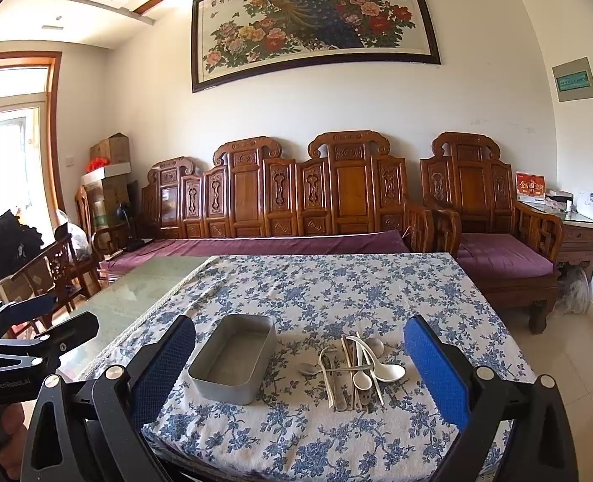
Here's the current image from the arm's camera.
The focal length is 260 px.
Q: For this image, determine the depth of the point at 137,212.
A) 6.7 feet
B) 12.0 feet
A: A)
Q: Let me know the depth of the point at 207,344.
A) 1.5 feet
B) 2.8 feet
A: A)
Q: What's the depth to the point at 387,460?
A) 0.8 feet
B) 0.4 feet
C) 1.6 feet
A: A)
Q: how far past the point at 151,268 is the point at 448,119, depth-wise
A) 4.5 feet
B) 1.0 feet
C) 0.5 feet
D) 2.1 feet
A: B)
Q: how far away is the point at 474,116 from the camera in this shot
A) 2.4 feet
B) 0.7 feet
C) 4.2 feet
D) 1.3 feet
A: C)
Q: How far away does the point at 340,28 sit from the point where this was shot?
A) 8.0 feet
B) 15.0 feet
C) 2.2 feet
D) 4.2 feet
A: D)
